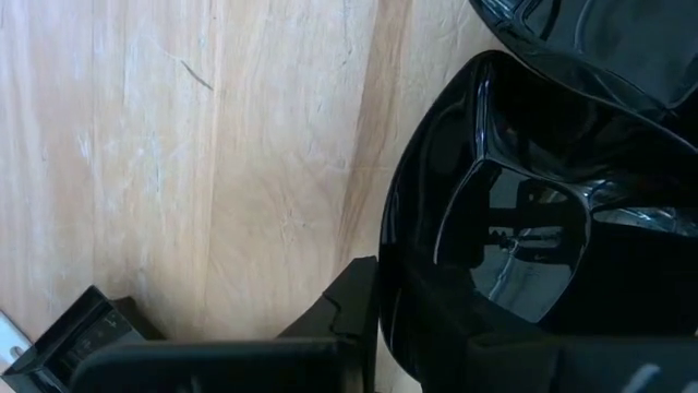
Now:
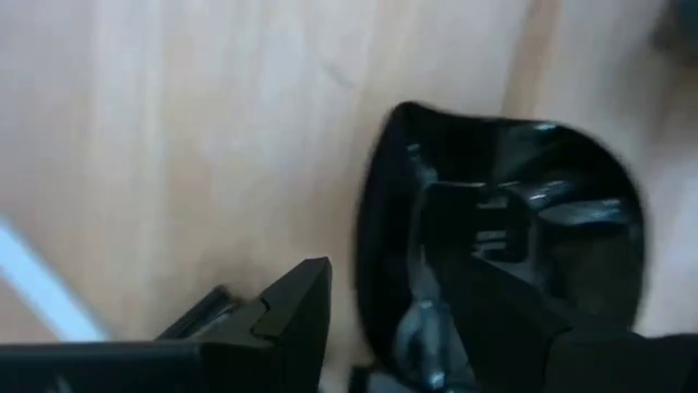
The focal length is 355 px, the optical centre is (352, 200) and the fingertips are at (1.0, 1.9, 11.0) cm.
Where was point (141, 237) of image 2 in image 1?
[34, 237]
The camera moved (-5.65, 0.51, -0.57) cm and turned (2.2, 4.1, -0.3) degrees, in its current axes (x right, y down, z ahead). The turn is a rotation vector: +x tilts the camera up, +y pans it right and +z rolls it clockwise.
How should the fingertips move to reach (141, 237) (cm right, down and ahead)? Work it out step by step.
Match in image 1: (34, 237)
Lens distortion: small
With the camera's turn undone = (34, 237) rotated by (-2.2, -4.1, 0.3) degrees = (-17, 252)
Disparity in x = -17 - 141 = -158 px
Pixels from centre = -17 - 352 = -369 px
Depth = (focal length * move right - pixels from centre * move ahead) / disparity = (355 * (-5.65) - (-369) * (-0.57)) / (-158) = (-2005.75 - 210.33) / (-158) = -2216.08 / (-158) = 14.0 cm
Right of the camera = (x - centre x) * depth / focal length = (141 - 352) * 14.0 / 355 = -8.3 cm
Down from the camera = (y - centre y) * depth / focal length = (237 - 200) * 14.0 / 355 = 1.5 cm
Offset = (right, down, depth) - fingertips = (-8.3, 1.5, 14.0) - (1.0, 1.9, 11.0) = (-9.3, -0.4, 3.0) cm
Between the fingers? no
